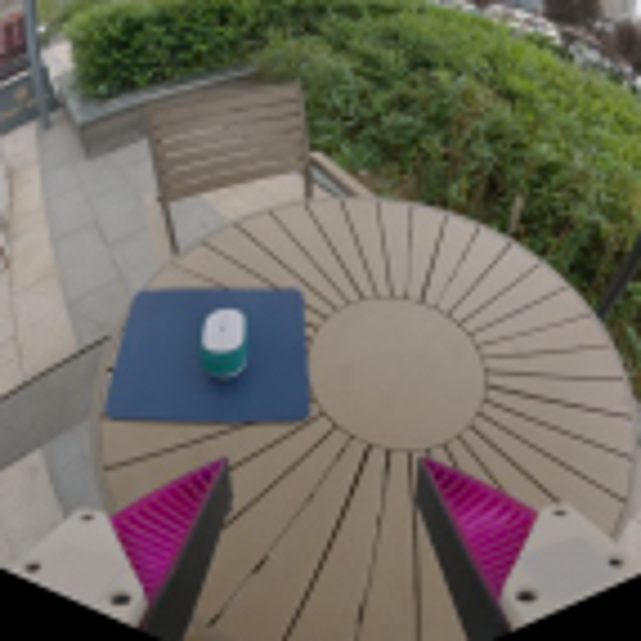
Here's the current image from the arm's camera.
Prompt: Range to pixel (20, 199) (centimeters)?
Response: 210.3

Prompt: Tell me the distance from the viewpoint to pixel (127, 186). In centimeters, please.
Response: 213.7

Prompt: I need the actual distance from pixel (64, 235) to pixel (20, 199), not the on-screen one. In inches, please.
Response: 35.8

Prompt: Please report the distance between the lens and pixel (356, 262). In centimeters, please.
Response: 62.3

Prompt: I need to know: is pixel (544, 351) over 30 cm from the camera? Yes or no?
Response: Yes.

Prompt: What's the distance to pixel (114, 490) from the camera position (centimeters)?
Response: 36.1

